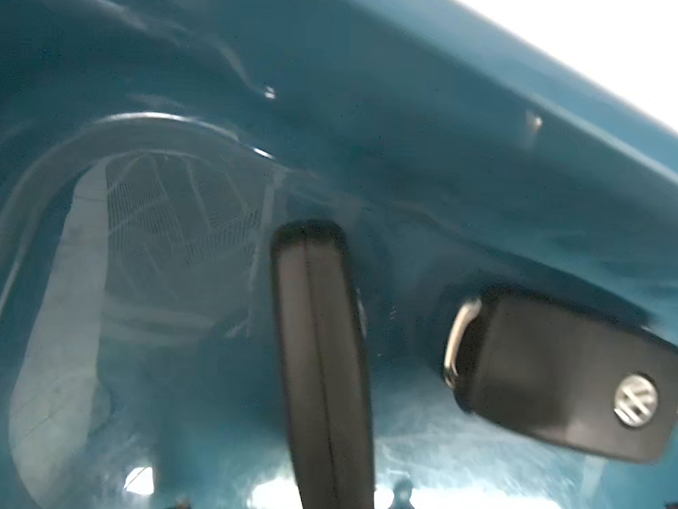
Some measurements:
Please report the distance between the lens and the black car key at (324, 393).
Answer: 0.086 m
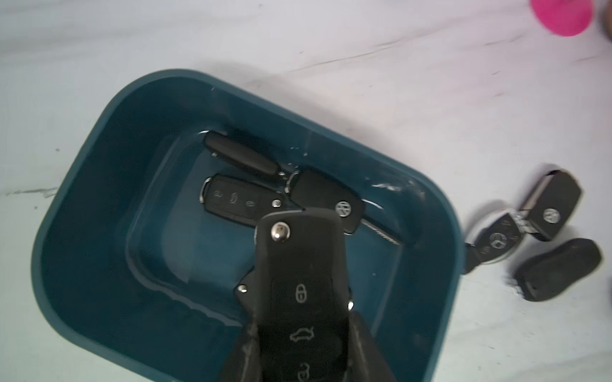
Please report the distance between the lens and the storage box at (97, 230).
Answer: 0.169 m
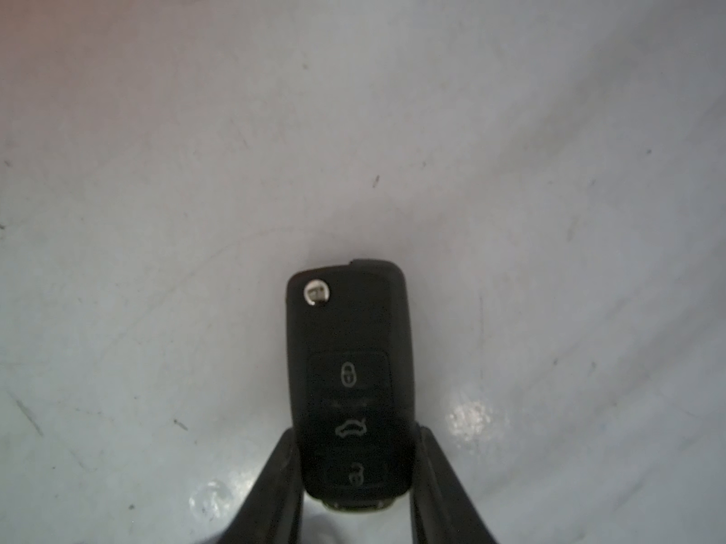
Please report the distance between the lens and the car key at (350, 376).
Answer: 0.079 m
